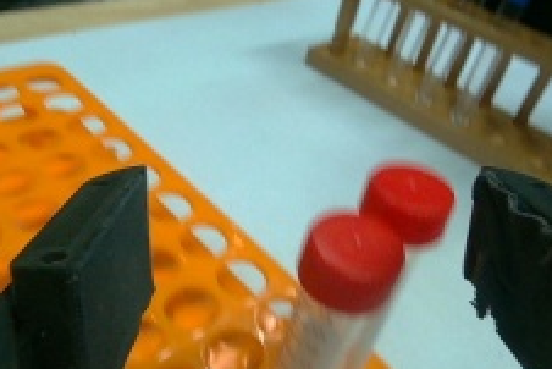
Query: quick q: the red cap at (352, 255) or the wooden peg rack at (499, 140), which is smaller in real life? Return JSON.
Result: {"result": "red cap"}
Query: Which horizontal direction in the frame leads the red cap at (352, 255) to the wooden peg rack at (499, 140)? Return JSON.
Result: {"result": "right"}
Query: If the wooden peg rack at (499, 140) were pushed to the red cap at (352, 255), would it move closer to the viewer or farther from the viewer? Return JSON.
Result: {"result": "closer"}
